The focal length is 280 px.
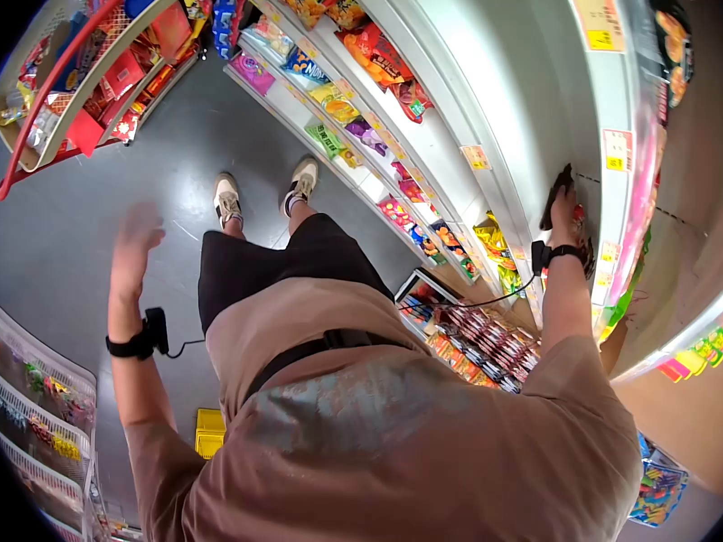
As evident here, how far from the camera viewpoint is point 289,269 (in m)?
0.603

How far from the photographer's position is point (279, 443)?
0.196m

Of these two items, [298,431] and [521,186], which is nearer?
[298,431]

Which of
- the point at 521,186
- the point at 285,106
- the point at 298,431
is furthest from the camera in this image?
the point at 285,106

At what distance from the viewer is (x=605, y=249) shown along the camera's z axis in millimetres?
272

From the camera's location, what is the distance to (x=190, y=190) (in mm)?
946

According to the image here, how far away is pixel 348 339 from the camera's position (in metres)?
0.322

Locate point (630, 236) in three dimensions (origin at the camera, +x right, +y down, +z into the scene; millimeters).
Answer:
(361, -42, 241)

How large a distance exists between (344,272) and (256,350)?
1.002ft

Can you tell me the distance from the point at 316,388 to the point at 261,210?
1.080 metres

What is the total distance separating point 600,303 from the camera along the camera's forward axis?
39.6 centimetres

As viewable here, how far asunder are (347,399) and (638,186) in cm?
38.4

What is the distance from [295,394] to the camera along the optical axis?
0.246 metres

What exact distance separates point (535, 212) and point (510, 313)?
0.882m

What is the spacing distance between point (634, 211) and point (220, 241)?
32.47 inches

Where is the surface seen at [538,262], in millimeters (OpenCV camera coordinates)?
(346, -14, 467)

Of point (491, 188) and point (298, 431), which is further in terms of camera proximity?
point (491, 188)

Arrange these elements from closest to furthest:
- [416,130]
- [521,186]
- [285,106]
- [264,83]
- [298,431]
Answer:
[298,431] < [521,186] < [416,130] < [264,83] < [285,106]

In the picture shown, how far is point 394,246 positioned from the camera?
1.632 metres

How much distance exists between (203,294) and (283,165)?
72.2 cm

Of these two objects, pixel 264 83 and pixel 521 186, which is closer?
pixel 521 186

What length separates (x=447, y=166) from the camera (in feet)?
2.147

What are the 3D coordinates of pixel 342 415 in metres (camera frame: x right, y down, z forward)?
(-0.020, 0.140, 0.243)
